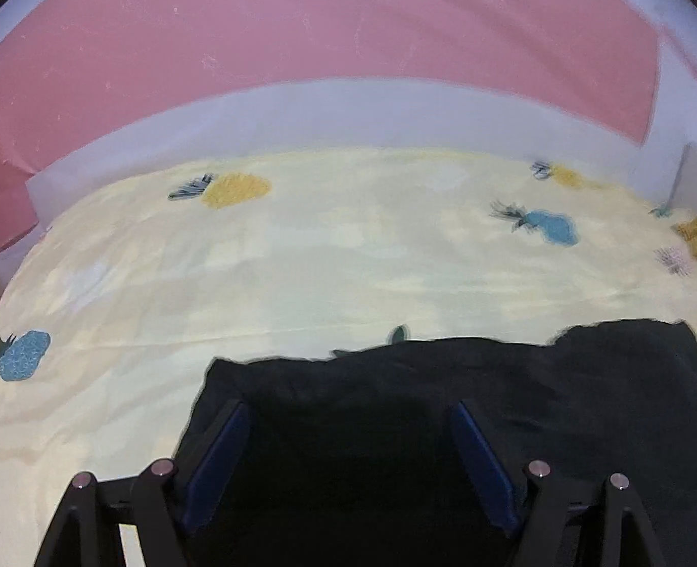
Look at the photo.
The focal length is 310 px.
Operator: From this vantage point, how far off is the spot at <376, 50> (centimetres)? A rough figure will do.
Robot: 45 cm
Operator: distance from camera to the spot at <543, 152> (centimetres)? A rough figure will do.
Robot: 60 cm
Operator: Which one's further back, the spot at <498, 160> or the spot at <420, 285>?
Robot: The spot at <498, 160>
